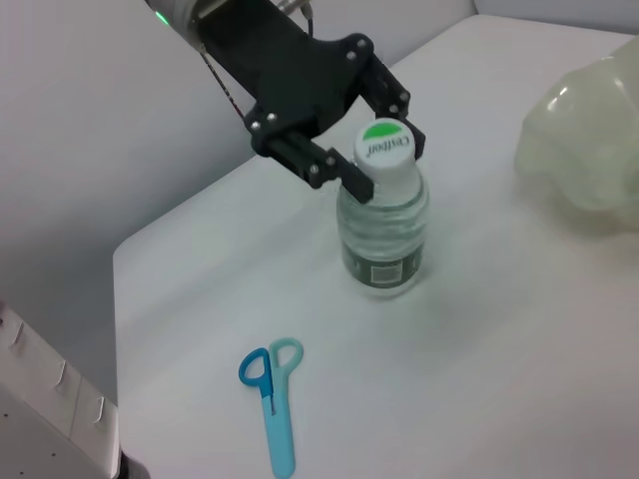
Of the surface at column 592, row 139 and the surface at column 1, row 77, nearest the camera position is the surface at column 592, row 139.
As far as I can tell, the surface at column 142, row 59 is 30.0 inches from the camera.
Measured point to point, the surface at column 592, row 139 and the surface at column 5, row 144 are 25.7 inches apart.
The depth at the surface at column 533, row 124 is 18.1 inches.
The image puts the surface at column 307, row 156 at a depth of 13.4 inches.
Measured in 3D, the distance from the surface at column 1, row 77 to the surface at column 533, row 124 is 23.5 inches.
